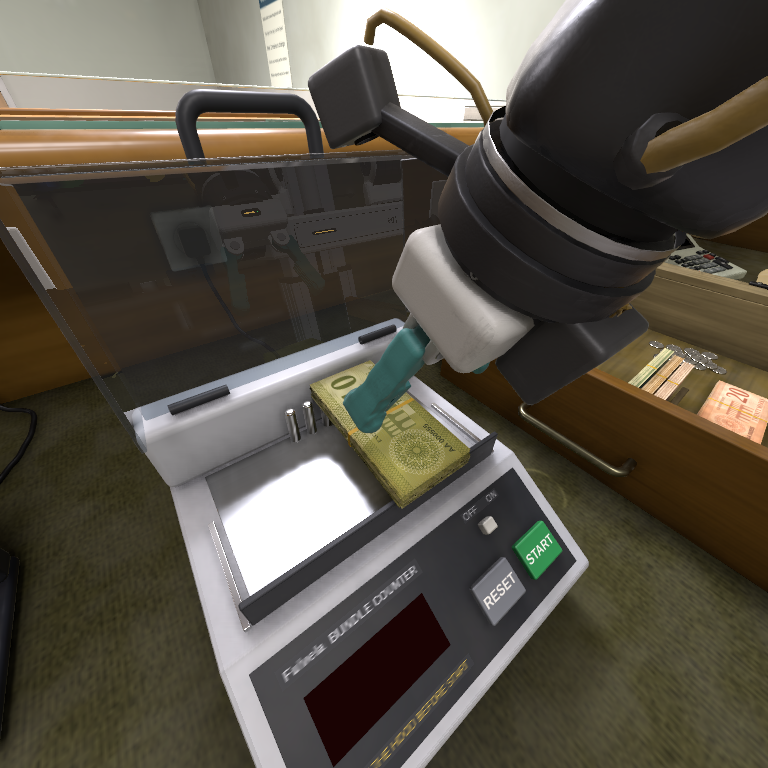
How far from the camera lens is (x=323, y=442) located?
290 mm

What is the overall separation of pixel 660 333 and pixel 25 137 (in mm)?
905

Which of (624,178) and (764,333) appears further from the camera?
(764,333)

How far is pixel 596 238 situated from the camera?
0.075m

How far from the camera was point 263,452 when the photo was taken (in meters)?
0.280

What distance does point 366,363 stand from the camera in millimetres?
301

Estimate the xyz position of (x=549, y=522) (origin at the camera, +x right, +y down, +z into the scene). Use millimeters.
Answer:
(135, 113, 266)

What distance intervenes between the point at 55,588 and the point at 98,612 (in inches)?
2.11

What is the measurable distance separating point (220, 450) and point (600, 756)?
0.341 m

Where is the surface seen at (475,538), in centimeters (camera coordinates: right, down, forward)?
(6.8, 11.4, 24.2)

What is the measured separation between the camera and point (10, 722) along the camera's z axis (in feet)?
0.749

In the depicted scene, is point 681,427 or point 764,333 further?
point 764,333

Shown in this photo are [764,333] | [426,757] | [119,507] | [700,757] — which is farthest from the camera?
[764,333]

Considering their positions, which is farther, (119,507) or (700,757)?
(119,507)

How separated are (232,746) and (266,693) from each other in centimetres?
10.4

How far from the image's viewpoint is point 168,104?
3.726 m

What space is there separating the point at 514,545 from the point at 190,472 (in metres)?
0.252

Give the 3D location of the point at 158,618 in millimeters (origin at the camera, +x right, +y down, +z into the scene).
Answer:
(-191, 198, 276)

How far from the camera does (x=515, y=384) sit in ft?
0.395

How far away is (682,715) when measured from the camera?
235mm

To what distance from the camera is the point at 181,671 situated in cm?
25.0

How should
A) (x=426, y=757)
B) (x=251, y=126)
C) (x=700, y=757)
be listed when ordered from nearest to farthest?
1. (x=426, y=757)
2. (x=700, y=757)
3. (x=251, y=126)

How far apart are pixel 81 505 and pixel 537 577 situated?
45.5cm
